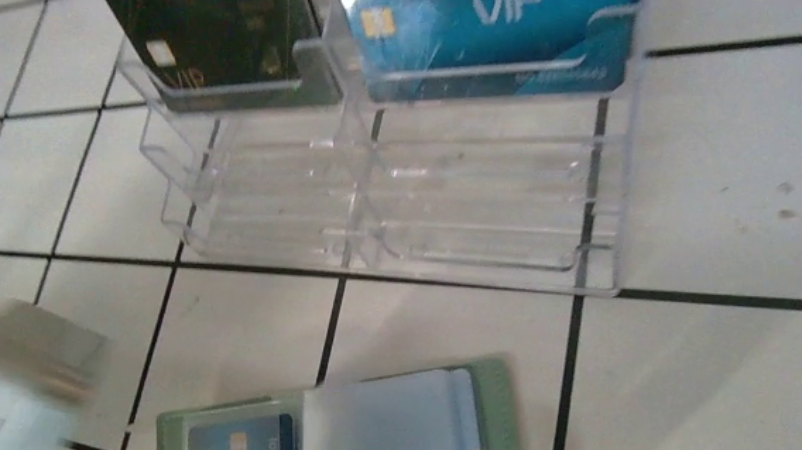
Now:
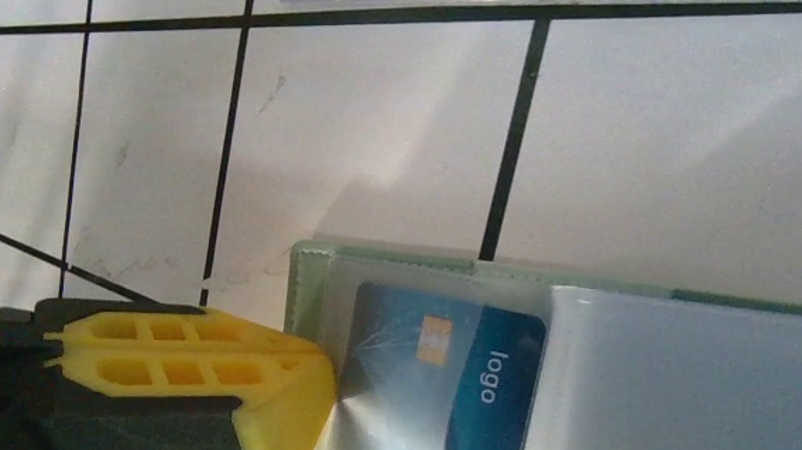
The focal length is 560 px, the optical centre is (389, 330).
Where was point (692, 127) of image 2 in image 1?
[410, 331]
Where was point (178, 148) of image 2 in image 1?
[116, 339]
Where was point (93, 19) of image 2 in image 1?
[58, 252]
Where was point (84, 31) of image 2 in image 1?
[47, 259]
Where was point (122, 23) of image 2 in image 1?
[82, 257]
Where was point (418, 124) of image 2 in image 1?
[279, 328]
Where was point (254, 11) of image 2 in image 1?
[182, 260]
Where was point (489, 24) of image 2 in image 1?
[316, 279]
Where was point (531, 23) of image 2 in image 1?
[337, 280]
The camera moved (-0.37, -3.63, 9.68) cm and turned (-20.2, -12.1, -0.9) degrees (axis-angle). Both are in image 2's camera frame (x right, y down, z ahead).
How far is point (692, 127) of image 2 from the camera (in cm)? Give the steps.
Match in image 1: (410, 331)
Lens distortion: small
Corrected for the turn = (410, 331) rotated by (20.2, 12.1, 0.9) degrees = (540, 122)
Parallax in x = 540 - 692 = -152 px
Pixels from centre = 540 - 389 = 151 px
Depth = (focal length * move right - pixels from centre * move ahead) / parallax = (560 * (-0.37) - 151 * 9.68) / (-152) = (-207.2 - 1461.68) / (-152) = -1668.88 / (-152) = 11.0 cm
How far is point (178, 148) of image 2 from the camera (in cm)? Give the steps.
Match in image 1: (116, 339)
Lens distortion: small
Corrected for the turn = (116, 339) rotated by (20.2, 12.1, 0.9) degrees = (242, 137)
Parallax in x = 242 - 178 = 64 px
Pixels from centre = 242 - 389 = -147 px
Depth = (focal length * move right - pixels from centre * move ahead) / parallax = (560 * (-0.37) - (-147) * 9.68) / 64 = (-207.2 - (-1422.96)) / 64 = 1215.76 / 64 = 19.0 cm
